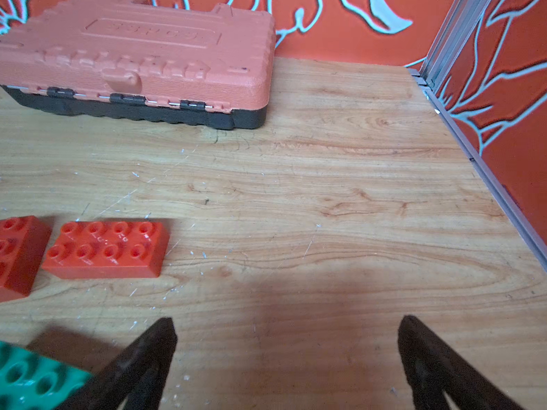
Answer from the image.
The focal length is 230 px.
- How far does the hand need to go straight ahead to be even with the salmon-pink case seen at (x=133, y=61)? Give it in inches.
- Around 7.1 in
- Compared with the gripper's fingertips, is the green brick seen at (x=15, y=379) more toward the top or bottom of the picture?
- Bottom
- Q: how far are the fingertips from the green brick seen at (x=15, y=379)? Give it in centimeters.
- Around 13.8 cm
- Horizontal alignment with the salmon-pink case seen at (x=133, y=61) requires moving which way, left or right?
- Left
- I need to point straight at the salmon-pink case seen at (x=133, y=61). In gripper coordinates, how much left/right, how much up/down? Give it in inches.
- Left: 5.7 in and up: 3.8 in
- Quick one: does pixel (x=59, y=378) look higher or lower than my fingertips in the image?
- Lower
